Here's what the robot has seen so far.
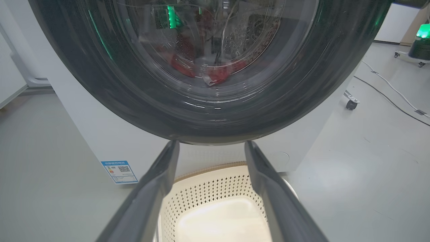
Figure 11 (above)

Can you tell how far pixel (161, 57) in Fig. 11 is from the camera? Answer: 28.9 centimeters
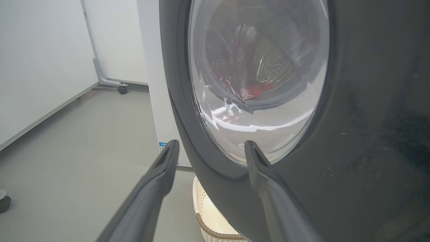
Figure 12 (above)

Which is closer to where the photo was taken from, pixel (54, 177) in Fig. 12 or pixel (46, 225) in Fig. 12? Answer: pixel (46, 225) in Fig. 12
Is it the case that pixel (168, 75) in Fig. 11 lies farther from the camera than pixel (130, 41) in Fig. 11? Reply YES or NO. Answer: YES
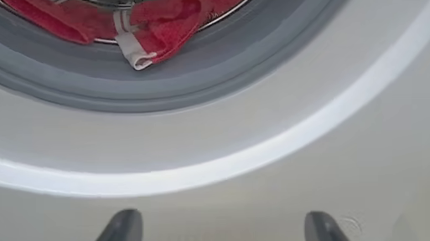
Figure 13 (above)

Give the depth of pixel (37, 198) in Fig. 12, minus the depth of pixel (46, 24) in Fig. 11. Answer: 20.3 centimeters
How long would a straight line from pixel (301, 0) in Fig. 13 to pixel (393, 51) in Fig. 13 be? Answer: 8.6 centimeters
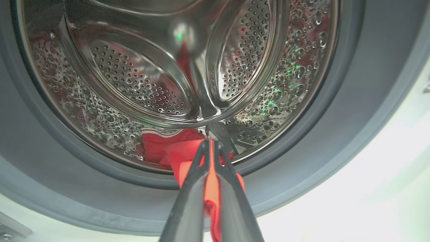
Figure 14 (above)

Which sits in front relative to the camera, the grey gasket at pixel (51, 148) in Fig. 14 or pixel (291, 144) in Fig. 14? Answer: the grey gasket at pixel (51, 148) in Fig. 14
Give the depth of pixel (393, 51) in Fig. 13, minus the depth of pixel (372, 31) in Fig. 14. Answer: 20.0 centimeters
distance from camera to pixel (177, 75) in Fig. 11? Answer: 30.4 centimeters
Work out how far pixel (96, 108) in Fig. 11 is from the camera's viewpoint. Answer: 29.8 centimeters
